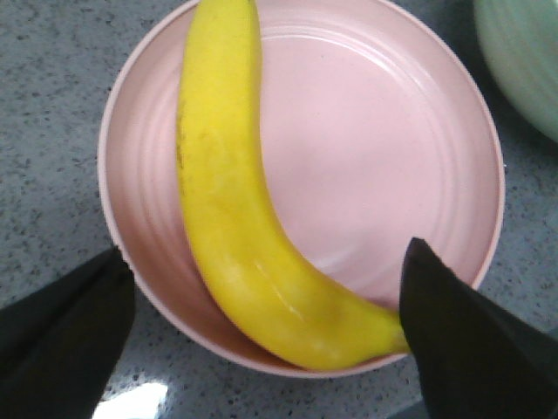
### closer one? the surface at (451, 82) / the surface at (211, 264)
The surface at (211, 264)

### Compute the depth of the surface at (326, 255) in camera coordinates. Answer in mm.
216 millimeters

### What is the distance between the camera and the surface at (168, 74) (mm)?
211 millimeters

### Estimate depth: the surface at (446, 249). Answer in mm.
220 millimeters

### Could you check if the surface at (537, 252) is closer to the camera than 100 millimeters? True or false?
False

